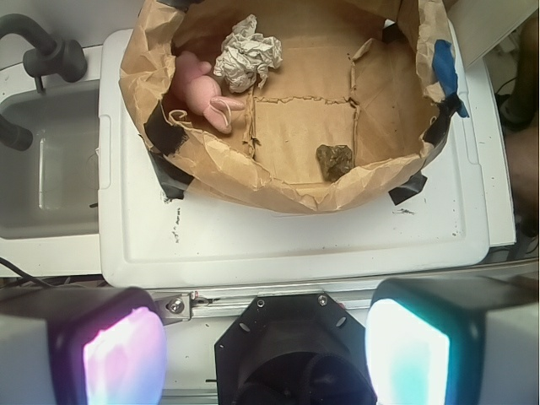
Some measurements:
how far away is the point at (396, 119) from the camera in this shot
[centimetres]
29.3 cm
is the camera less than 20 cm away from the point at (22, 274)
Nope
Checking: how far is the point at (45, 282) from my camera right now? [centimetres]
30.2 cm
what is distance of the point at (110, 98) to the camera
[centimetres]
31.4 cm
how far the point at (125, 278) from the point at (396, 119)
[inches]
13.3 in
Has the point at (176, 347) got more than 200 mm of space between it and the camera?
Yep
